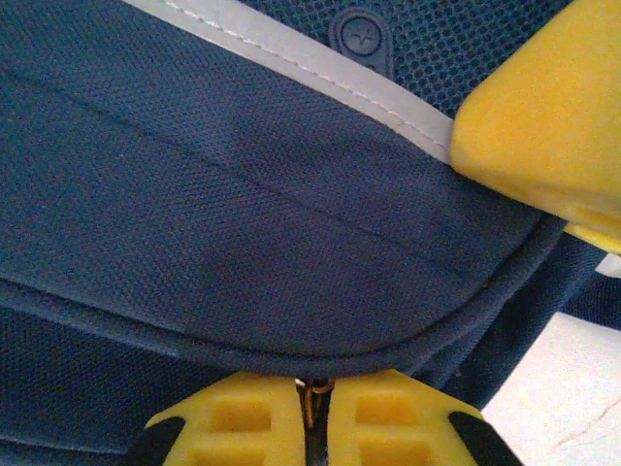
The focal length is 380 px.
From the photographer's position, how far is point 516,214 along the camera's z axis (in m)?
0.09

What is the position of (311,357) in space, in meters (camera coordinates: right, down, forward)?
(0.000, 0.026, 0.079)

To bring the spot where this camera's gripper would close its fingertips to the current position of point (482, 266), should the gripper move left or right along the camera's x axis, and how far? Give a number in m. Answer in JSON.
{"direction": "right", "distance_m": 0.037}

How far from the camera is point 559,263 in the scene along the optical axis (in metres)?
0.10

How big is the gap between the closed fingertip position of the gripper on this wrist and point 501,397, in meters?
0.10

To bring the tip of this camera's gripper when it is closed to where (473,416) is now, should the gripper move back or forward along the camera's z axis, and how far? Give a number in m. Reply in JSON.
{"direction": "back", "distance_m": 0.031}

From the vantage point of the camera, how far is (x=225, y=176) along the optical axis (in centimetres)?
7.7

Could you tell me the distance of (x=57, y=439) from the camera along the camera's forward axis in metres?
0.09

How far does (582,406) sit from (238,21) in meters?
0.18

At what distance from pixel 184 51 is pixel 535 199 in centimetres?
7.0

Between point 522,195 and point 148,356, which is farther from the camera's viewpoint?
point 148,356

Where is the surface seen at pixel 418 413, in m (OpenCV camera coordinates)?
(0.018, 0.031, 0.065)

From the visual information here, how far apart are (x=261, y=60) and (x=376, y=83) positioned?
0.081 ft

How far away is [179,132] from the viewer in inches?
2.97

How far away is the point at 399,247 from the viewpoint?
8.5 cm

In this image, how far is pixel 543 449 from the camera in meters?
0.15

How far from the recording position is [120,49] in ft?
0.24

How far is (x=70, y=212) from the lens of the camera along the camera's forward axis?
0.246 feet

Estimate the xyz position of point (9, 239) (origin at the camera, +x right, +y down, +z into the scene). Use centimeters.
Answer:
(-5.8, 0.1, 7.3)

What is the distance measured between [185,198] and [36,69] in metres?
0.04

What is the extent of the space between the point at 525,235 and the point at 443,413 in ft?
0.15

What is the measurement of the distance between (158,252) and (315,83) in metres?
0.05

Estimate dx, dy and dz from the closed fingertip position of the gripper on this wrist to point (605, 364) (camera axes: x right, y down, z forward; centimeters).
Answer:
(11.9, 1.9, 6.1)
